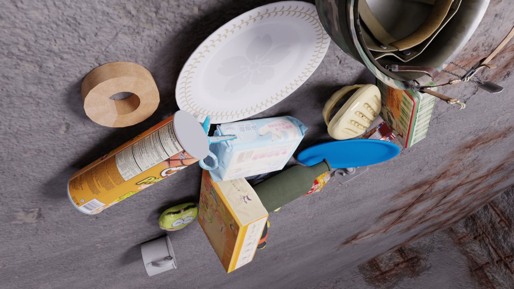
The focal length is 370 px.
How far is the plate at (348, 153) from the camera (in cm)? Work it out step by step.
Edge pixels: (296, 158), (399, 149)
Actual size: about 23.4 cm
Apparent size = sqrt((399 - 296)^2 + (158 - 149)^2) = 103 px
Distance from the camera = focal length * actual size / apparent size = 370 * 23.4 / 103 = 84.1 cm
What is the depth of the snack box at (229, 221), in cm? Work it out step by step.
Edge pixels: (202, 171), (252, 260)
Actual size: about 20.7 cm
Apparent size = sqrt((252 - 202)^2 + (260 - 171)^2) = 102 px
Distance from the camera = focal length * actual size / apparent size = 370 * 20.7 / 102 = 75.1 cm
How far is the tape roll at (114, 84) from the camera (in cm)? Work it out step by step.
Edge pixels: (81, 94), (159, 94)
Actual size: about 10.2 cm
Apparent size = 159 - 81 = 78 px
Distance from the camera = focal length * actual size / apparent size = 370 * 10.2 / 78 = 48.4 cm
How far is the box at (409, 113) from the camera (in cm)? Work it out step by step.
Edge pixels: (406, 89), (406, 148)
Actual size: about 11.3 cm
Apparent size = 148 - 89 = 59 px
Distance from the camera = focal length * actual size / apparent size = 370 * 11.3 / 59 = 70.9 cm
